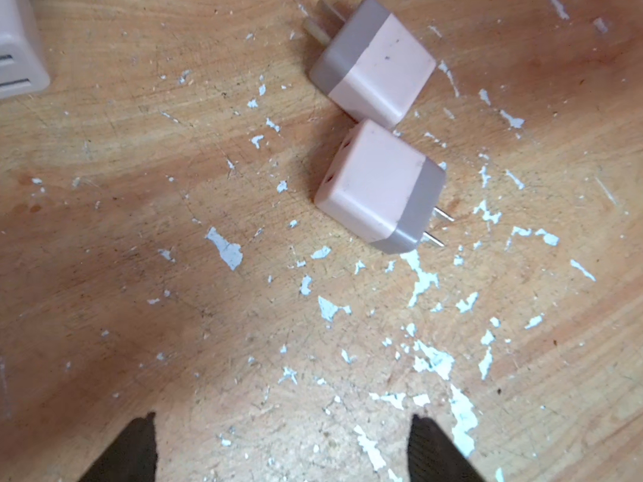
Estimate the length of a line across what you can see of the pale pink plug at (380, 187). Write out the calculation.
Actual span ≈ 4.8 cm
Edges: (335, 157), (429, 221)
Apparent span = √((429 - 335)² + (221 - 157)²) = 114 px
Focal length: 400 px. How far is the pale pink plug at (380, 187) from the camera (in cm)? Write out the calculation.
Depth = focal length × actual span / apparent span = 400 × 4.8 / 114 = 16.8 cm
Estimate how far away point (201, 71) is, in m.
0.183
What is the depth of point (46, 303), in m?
0.152
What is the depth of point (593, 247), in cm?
22.9
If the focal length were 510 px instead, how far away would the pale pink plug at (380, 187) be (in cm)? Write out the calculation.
Depth = focal length × actual span / apparent span = 510 × 4.8 / 114 = 21.5 cm
